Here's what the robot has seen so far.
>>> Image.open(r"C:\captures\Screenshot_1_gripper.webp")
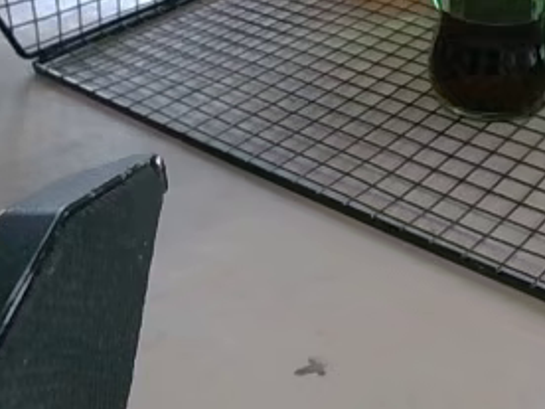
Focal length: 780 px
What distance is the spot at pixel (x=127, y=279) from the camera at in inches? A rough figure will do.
It's 4 inches away.

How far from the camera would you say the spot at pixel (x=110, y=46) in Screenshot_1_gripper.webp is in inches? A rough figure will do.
That's 16 inches.

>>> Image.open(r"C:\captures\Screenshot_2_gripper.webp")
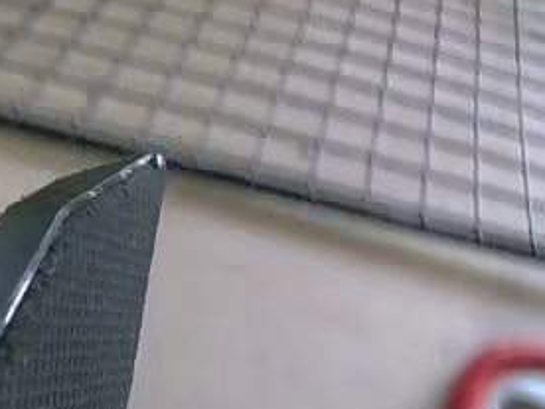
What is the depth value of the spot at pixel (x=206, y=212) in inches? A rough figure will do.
I'd say 6 inches.

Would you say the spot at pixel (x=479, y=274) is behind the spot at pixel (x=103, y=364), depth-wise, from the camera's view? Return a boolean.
True

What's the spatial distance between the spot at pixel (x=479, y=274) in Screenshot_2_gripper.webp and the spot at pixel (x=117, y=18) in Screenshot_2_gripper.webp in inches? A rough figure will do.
Close to 4 inches.

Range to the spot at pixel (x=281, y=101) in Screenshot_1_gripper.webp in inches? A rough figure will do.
Approximately 14 inches.

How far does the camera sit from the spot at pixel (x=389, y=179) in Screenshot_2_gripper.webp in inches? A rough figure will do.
7 inches from the camera.

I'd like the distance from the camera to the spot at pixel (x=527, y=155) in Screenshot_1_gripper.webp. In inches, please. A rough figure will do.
Somewhere near 12 inches.

